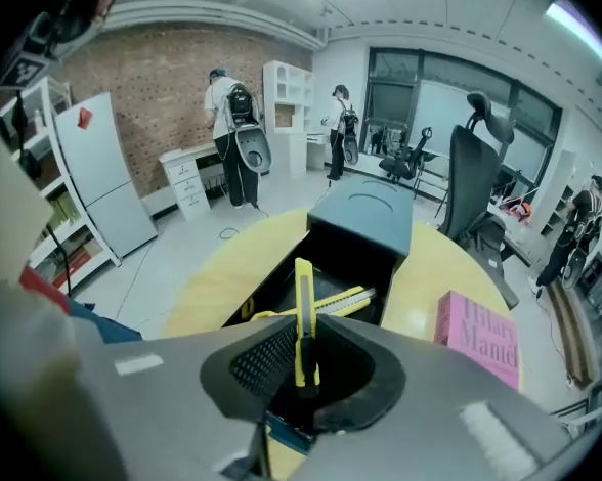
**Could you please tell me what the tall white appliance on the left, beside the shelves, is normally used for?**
It looks like a refrigerator, which is normally used to keep food and drinks cold.

**How far is the box at (329, 271) from where the picture was taken? Measure in mm. Just the number.**
246

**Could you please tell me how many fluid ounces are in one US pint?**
There are 16 US fluid ounces in one US pint.

**how far point (295, 96) from the box at (329, 271)
Measure in mm. Just the number.**
3147

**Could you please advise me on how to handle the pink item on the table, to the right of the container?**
Grip it firmly by its opposite sides and lift it gently so that its edges and corners don't get damaged.

**How far into the scene is point (295, 96), counting from the camera? Measure in mm. Just the number.**
2089

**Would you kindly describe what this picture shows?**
A gripper holds a yellow object above an open dark container on a round yellow table, in a bright room where several people wearing backpack-like gear are standing near the walls.

